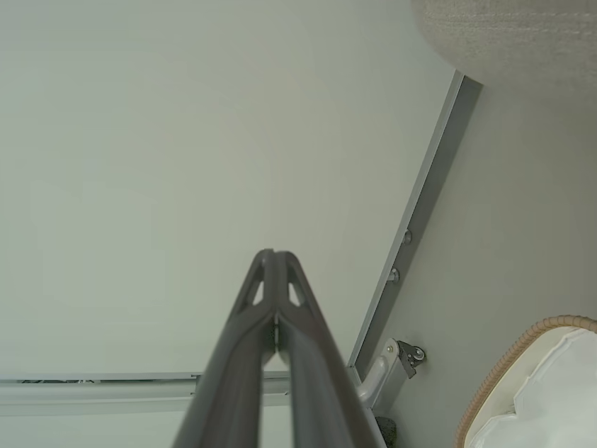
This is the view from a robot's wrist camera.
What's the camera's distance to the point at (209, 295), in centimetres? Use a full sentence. The depth of the point at (209, 295) is 75.1 centimetres.
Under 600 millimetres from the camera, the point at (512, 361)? yes
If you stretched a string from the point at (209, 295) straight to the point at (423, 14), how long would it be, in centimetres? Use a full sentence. The distance separating the point at (209, 295) and the point at (423, 14) is roughly 63.4 centimetres.
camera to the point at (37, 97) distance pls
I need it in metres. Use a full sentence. The range from the camera to the point at (37, 97) is 0.496 metres.
